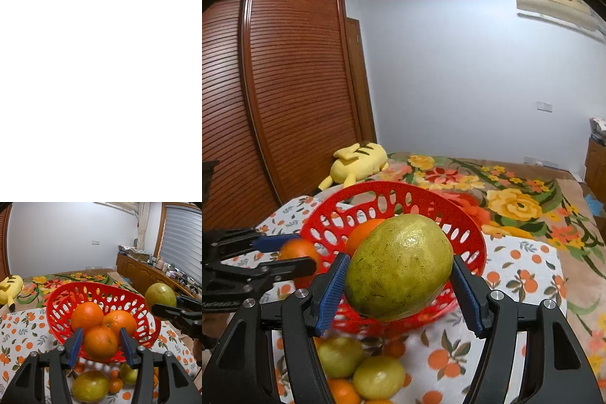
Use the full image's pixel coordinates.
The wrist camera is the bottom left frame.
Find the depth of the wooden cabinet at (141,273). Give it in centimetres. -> The camera is 155.3 centimetres from the wooden cabinet at (141,273).
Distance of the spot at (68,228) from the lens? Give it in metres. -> About 1.355 metres from the camera.
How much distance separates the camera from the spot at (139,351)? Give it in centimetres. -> Around 7.0 centimetres.
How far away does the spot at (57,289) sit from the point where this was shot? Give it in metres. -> Maybe 0.210 metres.
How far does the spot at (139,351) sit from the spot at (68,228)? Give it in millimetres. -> Around 2070 millimetres, point to point.
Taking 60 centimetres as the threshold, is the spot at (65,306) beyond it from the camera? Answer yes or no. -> no
